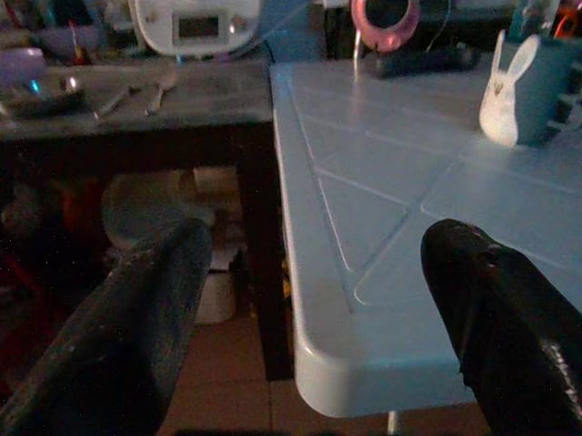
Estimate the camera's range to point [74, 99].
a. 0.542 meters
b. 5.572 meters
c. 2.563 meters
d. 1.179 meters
a

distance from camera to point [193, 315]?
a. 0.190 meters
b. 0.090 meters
b

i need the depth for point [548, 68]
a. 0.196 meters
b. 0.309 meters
b

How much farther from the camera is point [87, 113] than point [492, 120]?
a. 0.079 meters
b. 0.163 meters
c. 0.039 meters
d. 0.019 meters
b

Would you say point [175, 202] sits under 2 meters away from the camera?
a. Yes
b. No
a

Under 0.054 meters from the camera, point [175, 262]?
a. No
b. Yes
a

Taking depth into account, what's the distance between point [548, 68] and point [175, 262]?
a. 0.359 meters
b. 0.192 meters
a

